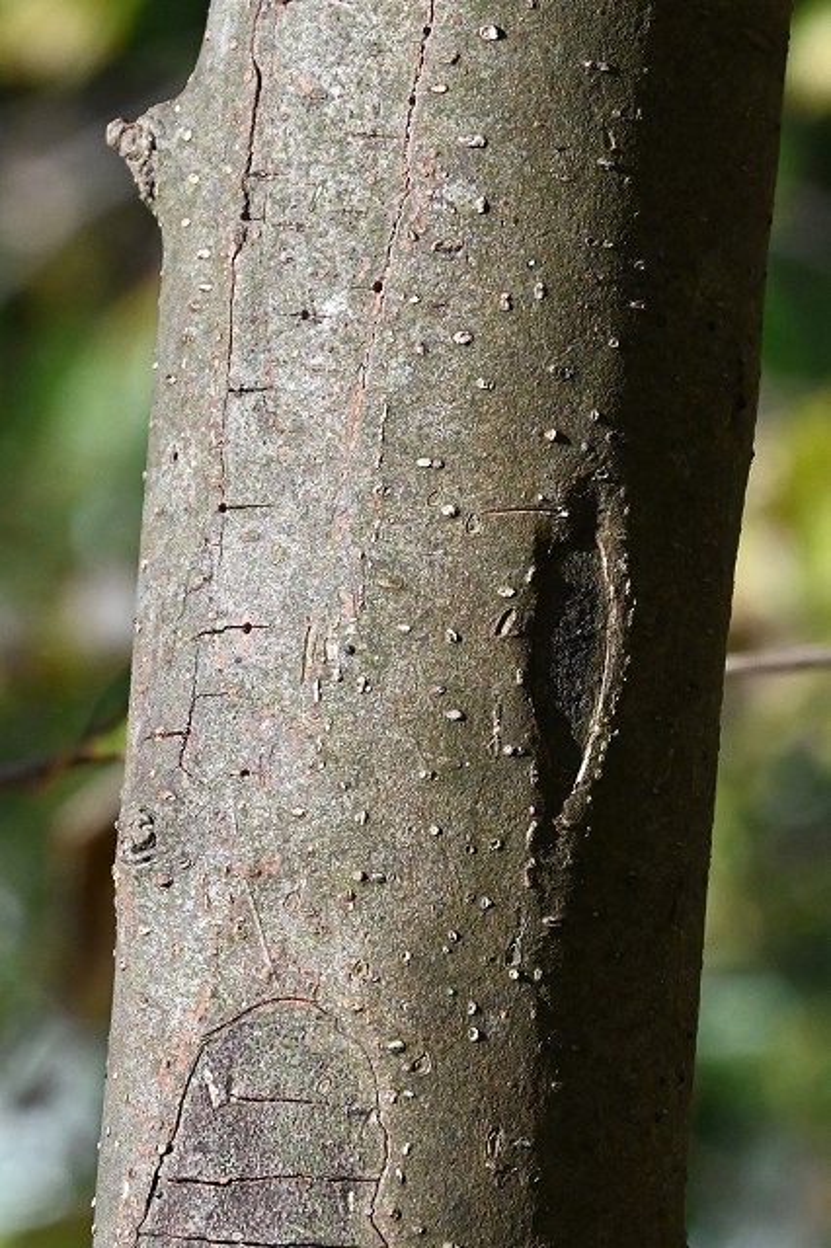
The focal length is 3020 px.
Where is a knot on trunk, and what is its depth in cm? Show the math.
Position in the image: (137, 153)
Opposite edges: (121, 117), (153, 209)
Apparent size = sqrt((153 - 121)**2 + (209 - 117)**2) = 97 px
Physical size ~ 1.7 cm
Depth = focal length * physical size / apparent size = 3020 * 1.7 / 97 = 52.9 cm
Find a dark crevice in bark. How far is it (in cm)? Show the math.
Position in the image: (566, 646)
Opposite edges: (554, 814), (574, 498)
Apparent size = sqrt((574 - 554)**2 + (814 - 498)**2) = 317 px
Physical size ~ 5.0 cm
Depth = focal length * physical size / apparent size = 3020 * 5.0 / 317 = 47.6 cm
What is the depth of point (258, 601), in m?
0.482
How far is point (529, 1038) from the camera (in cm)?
47.7
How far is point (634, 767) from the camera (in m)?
0.485
